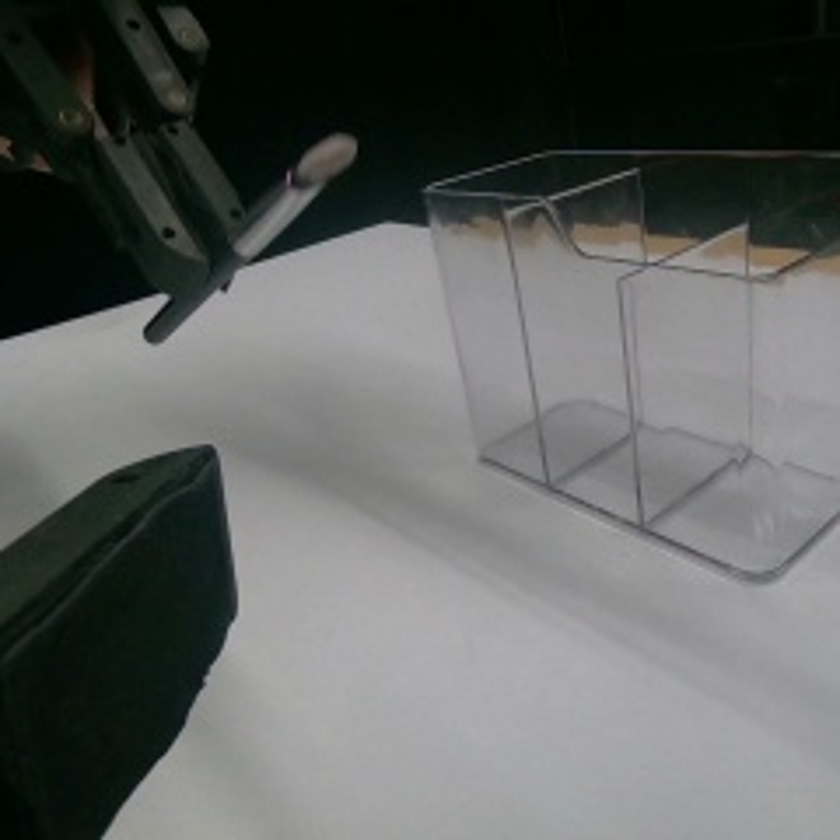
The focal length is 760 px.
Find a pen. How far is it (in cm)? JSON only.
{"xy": [250, 239], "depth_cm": 18.4}
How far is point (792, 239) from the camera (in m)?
0.218
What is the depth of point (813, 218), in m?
0.210
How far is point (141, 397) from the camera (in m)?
0.394
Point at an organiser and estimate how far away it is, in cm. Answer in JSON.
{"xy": [666, 330], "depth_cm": 18.9}
